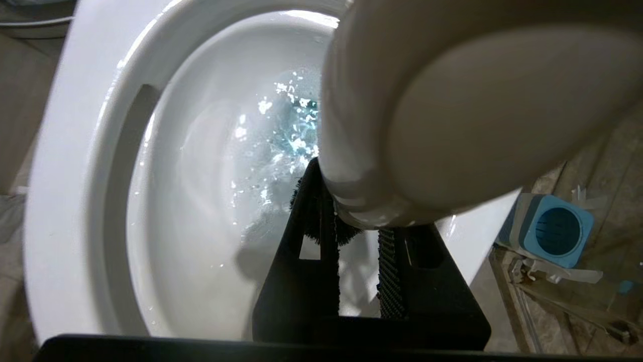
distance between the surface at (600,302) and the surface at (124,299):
62.2 centimeters
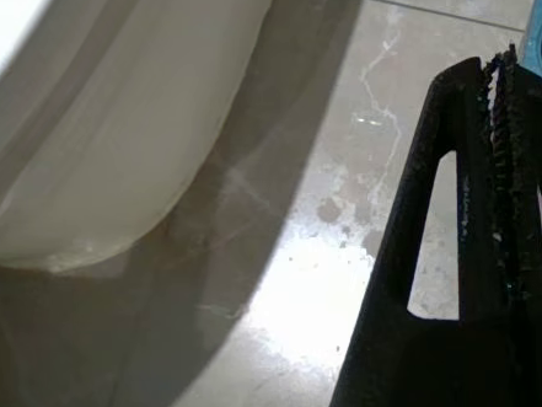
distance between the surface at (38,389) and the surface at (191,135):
24.0 centimeters
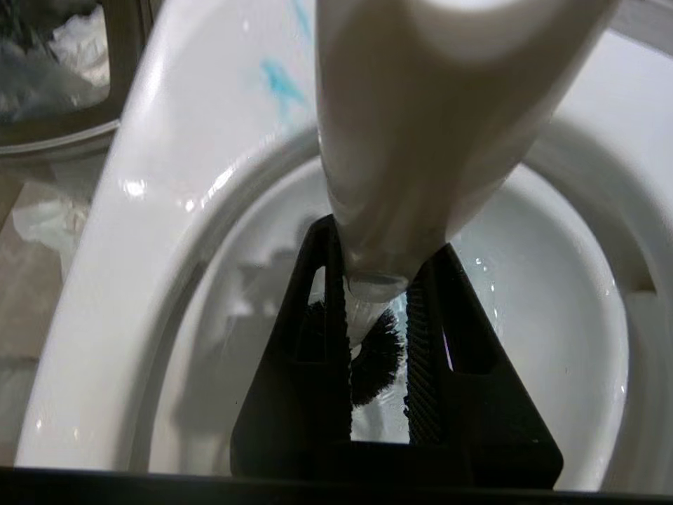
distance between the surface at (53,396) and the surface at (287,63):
18.8 centimeters
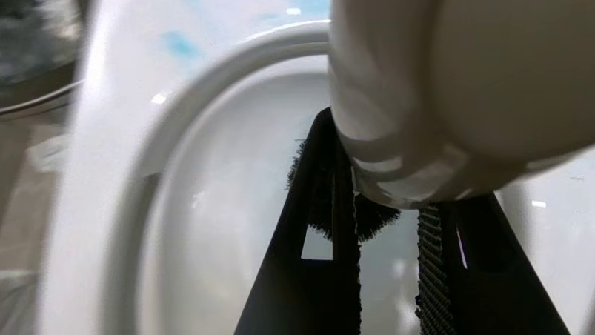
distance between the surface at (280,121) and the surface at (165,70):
13.8 centimeters
